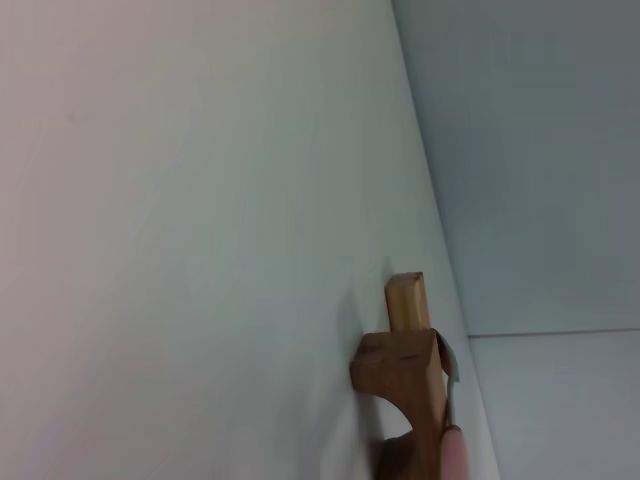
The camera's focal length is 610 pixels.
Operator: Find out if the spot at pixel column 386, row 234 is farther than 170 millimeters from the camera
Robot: Yep.
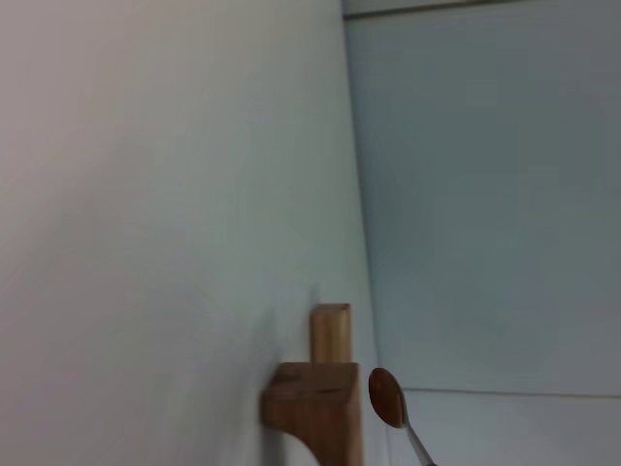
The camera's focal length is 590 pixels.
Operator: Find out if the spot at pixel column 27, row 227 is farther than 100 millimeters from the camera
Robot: Nope.
